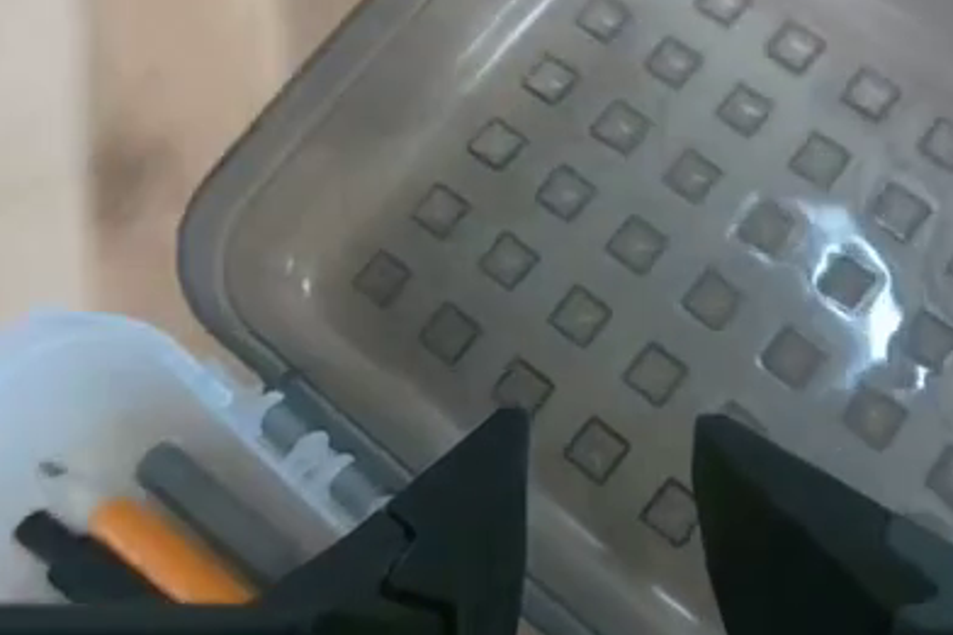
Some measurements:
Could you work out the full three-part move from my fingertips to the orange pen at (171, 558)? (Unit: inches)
Left: 2.7 in, down: 1.0 in, forward: 0.3 in.
